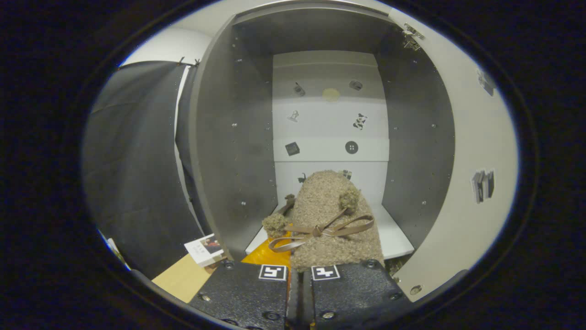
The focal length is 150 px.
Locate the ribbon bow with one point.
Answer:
(320, 229)

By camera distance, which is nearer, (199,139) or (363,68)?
(199,139)

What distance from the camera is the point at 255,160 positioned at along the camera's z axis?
13.24 inches

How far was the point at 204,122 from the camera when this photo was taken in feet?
0.560

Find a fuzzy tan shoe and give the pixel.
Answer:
(331, 212)

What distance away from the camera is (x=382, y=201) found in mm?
437

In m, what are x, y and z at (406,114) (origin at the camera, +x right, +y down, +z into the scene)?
(0.271, -0.150, 0.267)

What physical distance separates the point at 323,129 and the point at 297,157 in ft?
0.434

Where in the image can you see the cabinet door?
[472, 151]

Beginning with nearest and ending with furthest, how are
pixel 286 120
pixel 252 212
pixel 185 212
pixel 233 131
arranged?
pixel 233 131
pixel 252 212
pixel 286 120
pixel 185 212

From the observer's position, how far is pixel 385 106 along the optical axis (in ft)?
1.248

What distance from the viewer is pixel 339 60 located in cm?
37.2

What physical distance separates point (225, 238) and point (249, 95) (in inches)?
13.40

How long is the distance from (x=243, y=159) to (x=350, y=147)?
0.316 metres

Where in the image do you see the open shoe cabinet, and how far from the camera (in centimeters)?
[228, 137], 23.2 centimeters

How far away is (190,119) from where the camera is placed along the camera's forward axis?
150 mm

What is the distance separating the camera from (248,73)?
26.9cm

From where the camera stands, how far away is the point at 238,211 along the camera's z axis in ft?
0.827

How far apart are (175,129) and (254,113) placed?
0.849 m

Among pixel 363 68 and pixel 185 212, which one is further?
pixel 185 212

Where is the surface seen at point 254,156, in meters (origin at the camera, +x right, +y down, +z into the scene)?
(-0.099, -0.028, 0.331)
